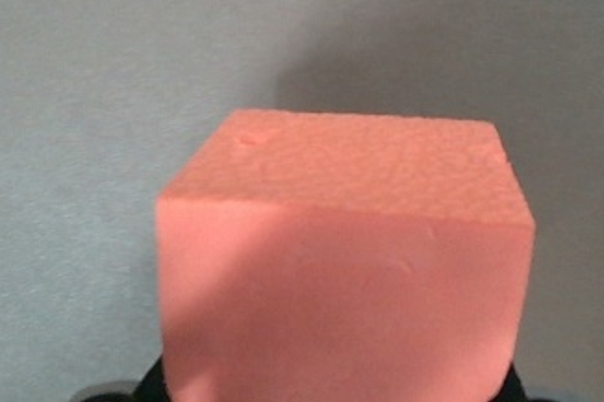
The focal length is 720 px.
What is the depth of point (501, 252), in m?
0.110
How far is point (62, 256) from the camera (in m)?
0.199
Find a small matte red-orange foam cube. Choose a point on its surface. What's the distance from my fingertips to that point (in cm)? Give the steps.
Where the fingertips would meet: at (342, 370), depth: about 16.4 cm
Small matte red-orange foam cube: at (347, 252), depth: about 10.9 cm
Ahead = object depth - fingertip depth = 10.9 - 16.4 = -5.5 cm
Right of the fingertips: about 0.4 cm
Down from the fingertips: about -3.9 cm
Total distance = sqrt(ahead^2 + right^2 + down^2) = sqrt((-5.5)^2 + 0.4^2 + (-3.9)^2) = 6.8 cm
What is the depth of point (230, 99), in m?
0.195
